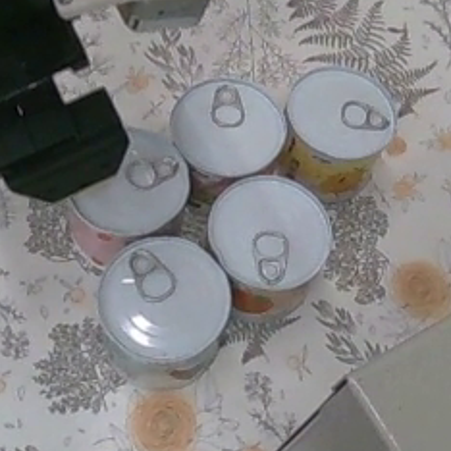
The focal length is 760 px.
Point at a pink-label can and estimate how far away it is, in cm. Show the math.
Location: (139, 203)
Opposite edges: (87, 259), (178, 153)
Span in pixels = √((178 - 87)² + (259 - 153)²) = 140 px
Actual span ≈ 8.8 cm
Depth = focal length × actual span / span in pixels = 760 × 8.8 / 140 = 47.8 cm
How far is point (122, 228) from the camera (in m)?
0.440
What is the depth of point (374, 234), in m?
0.529
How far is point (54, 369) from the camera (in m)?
0.457
